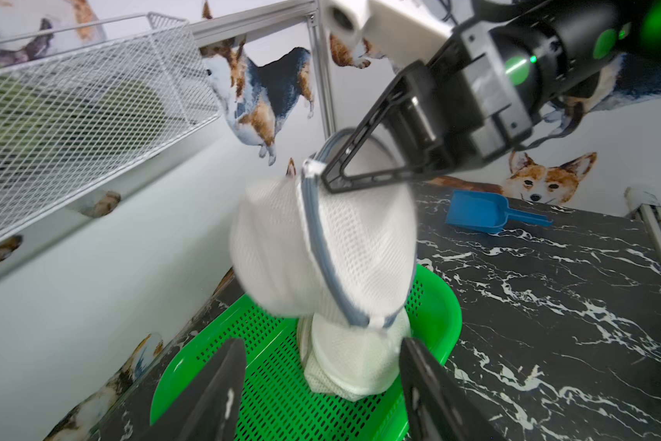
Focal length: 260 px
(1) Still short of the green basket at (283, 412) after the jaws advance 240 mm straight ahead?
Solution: No
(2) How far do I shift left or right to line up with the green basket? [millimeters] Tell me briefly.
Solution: 56 mm left or so.
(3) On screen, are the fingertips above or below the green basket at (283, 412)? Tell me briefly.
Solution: The fingertips appear above the green basket at (283, 412) in the camera image.
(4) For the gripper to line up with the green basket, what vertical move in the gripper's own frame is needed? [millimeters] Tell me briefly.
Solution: A correction of 325 mm down.
